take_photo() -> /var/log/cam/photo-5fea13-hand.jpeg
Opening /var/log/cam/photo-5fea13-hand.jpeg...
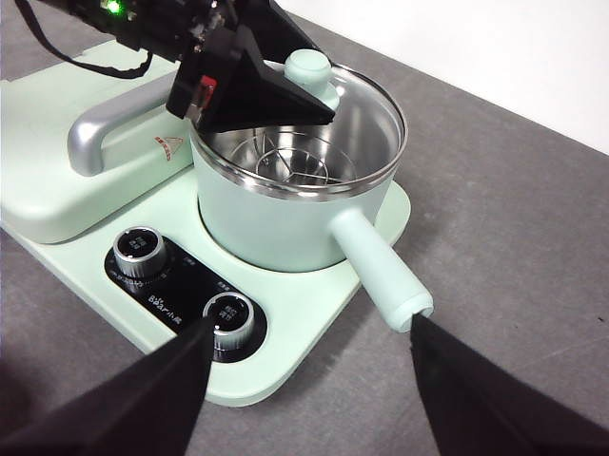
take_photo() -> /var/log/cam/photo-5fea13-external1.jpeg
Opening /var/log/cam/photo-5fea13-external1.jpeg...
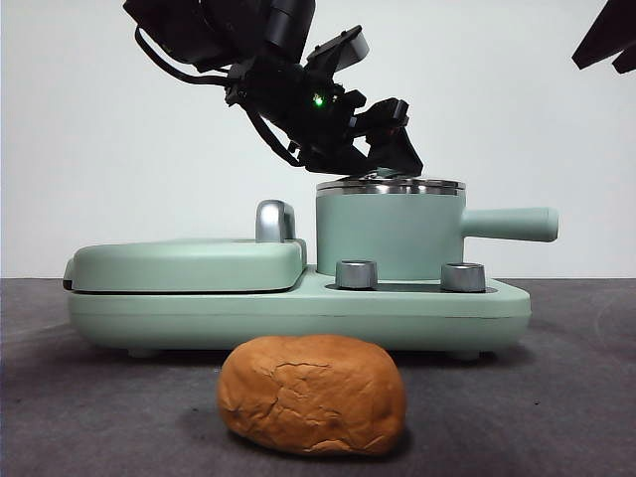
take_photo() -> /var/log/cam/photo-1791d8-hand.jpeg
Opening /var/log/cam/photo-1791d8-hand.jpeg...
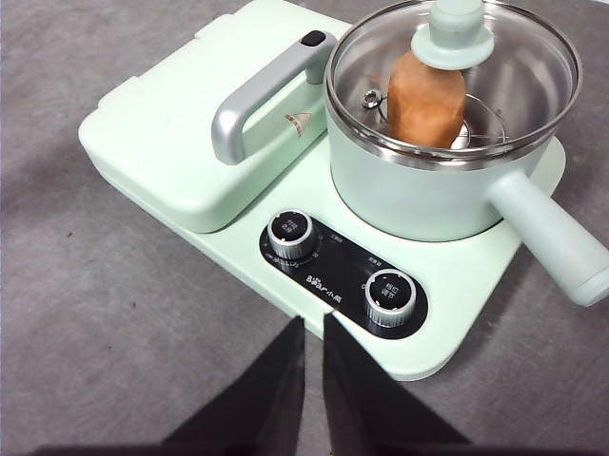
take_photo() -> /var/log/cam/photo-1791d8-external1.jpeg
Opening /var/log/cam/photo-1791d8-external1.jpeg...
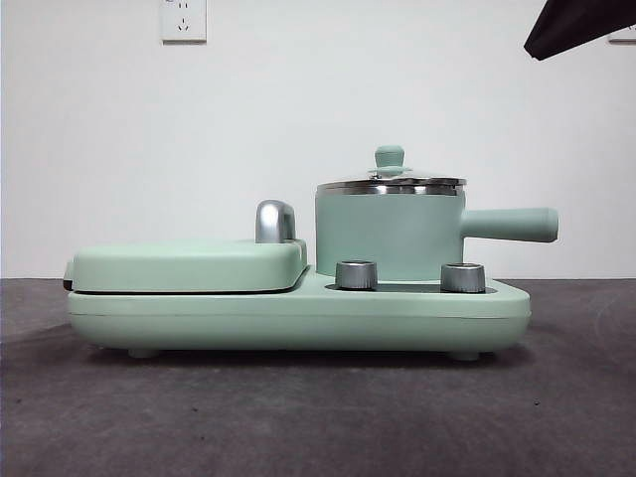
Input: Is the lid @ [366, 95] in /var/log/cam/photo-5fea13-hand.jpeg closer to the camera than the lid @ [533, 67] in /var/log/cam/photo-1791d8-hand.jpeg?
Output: no
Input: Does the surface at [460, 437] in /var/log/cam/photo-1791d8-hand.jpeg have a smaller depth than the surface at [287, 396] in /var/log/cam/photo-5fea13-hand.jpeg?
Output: yes
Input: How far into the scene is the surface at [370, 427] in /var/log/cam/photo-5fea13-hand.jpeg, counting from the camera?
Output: 12.5 inches
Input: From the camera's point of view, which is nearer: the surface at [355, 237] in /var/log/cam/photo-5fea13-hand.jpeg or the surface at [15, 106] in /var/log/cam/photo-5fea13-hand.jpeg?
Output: the surface at [355, 237] in /var/log/cam/photo-5fea13-hand.jpeg
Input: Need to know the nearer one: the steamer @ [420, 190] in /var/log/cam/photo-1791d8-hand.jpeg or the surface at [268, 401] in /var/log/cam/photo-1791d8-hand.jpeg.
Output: the surface at [268, 401] in /var/log/cam/photo-1791d8-hand.jpeg
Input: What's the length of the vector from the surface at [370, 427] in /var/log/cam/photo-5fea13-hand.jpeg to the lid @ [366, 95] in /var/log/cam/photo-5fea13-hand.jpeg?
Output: 9.9 inches
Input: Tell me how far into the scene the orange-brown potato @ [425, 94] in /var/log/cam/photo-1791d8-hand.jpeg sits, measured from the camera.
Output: 11.2 inches
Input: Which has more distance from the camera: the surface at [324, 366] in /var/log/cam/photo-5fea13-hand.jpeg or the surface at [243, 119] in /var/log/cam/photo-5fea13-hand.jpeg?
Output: the surface at [324, 366] in /var/log/cam/photo-5fea13-hand.jpeg
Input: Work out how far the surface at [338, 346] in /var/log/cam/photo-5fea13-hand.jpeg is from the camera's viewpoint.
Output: 14.0 inches
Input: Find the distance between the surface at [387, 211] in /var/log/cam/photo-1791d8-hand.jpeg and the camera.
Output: 11.9 inches
